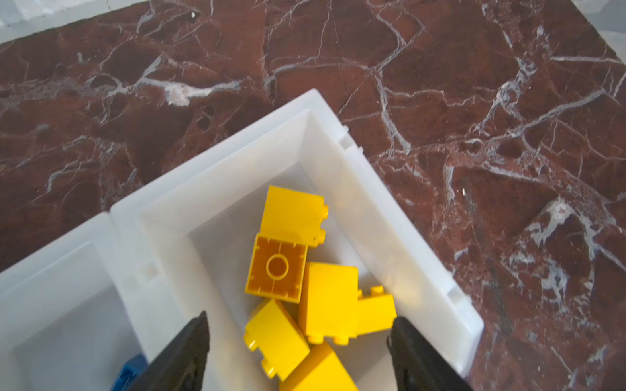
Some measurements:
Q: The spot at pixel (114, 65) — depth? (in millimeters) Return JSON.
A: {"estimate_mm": 220}
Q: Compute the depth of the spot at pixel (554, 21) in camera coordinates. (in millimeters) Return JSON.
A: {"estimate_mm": 298}
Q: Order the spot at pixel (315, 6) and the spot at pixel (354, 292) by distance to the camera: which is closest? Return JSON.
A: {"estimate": "spot at pixel (354, 292)"}
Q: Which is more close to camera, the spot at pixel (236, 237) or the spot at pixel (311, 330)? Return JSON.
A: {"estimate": "spot at pixel (311, 330)"}
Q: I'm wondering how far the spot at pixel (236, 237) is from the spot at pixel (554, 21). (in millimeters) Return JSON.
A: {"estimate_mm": 394}
